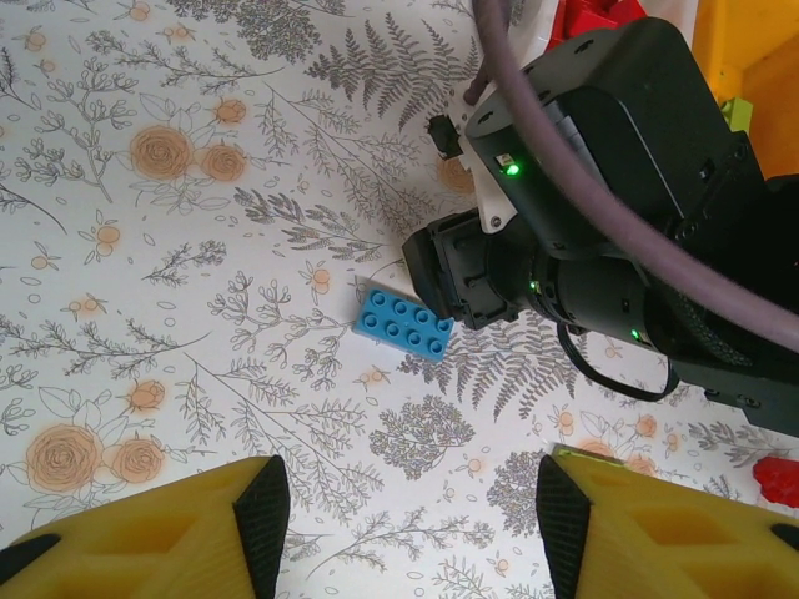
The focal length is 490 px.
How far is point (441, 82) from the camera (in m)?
0.390
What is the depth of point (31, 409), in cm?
28.8
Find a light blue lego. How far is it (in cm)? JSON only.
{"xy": [395, 321], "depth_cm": 33.1}
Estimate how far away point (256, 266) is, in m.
0.333
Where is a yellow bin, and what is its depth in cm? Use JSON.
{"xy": [744, 38], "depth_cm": 43.5}
